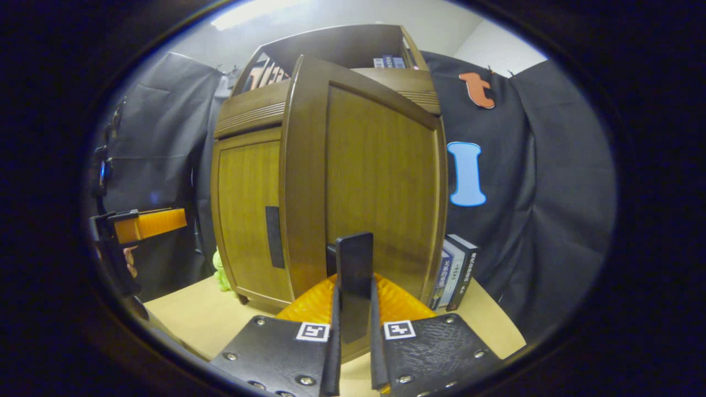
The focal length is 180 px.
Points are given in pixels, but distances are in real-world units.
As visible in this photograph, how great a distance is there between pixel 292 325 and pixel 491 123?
1006mm

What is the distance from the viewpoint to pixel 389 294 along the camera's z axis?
0.341ft

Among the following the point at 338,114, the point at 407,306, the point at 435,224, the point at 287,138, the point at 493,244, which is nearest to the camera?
the point at 407,306

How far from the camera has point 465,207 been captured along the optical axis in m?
0.63

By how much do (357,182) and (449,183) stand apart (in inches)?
24.13

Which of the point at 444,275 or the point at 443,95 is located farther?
the point at 443,95

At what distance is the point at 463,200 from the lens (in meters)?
0.64

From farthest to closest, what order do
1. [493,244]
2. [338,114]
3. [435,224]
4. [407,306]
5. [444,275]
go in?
[493,244]
[444,275]
[435,224]
[338,114]
[407,306]

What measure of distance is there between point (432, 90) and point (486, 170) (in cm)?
53.9

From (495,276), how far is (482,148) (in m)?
0.73

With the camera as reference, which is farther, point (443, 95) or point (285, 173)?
point (443, 95)

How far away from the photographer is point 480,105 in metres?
0.58

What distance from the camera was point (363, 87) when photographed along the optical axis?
0.538ft

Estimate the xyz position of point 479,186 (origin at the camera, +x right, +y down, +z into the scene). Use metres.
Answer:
(0.536, -0.078, 0.613)

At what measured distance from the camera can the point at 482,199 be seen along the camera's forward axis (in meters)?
0.61

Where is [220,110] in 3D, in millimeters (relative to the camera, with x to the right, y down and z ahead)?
(-382, -299, 324)

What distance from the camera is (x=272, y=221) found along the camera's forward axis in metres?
0.30

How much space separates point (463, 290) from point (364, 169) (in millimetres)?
494

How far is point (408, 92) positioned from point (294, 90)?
0.888 feet

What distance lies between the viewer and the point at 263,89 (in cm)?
30.8

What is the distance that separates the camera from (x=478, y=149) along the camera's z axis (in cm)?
60.6

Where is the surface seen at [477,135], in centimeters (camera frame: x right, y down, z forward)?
(56.2, -34.6, 60.5)

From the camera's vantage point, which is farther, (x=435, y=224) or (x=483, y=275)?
(x=483, y=275)
